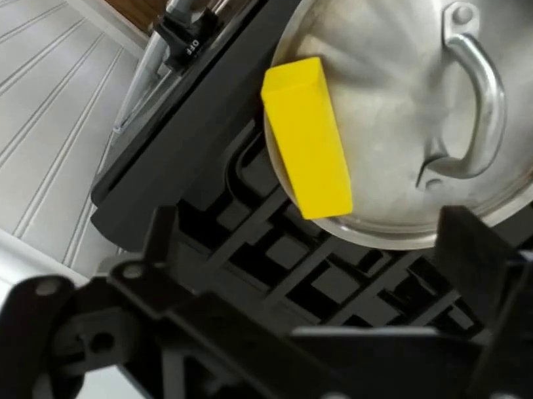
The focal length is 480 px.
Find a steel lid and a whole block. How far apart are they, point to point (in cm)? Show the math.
Steel lid: pixel (387, 104), depth ≈ 25.6 cm
Whole block: pixel (308, 140), depth ≈ 23.0 cm
Gap across the image ≈ 5.1 cm
Depth gap = 25.6 - 23.0 = 2.6 cm
Distance = sqrt(gap across the image^2 + depth gap^2) = sqrt(5.1^2 + 2.6^2) = 5.7 cm
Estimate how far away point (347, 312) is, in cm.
33.0
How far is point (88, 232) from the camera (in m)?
0.42
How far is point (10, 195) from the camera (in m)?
0.39
